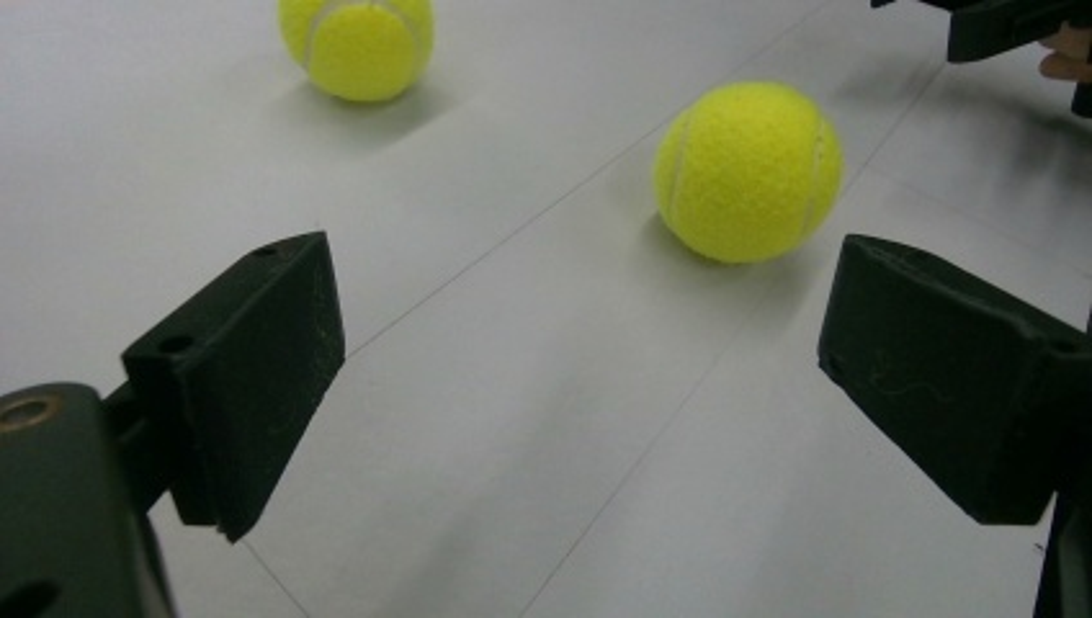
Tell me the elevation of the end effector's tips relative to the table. 7.8 centimeters
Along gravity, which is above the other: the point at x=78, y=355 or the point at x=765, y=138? the point at x=765, y=138
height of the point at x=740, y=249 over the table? 2.3 centimeters
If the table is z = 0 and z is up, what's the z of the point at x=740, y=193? 4.5 centimeters
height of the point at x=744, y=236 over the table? 3.0 centimeters
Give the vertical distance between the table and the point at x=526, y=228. 0.0 centimeters
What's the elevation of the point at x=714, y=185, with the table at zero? 4.4 centimeters
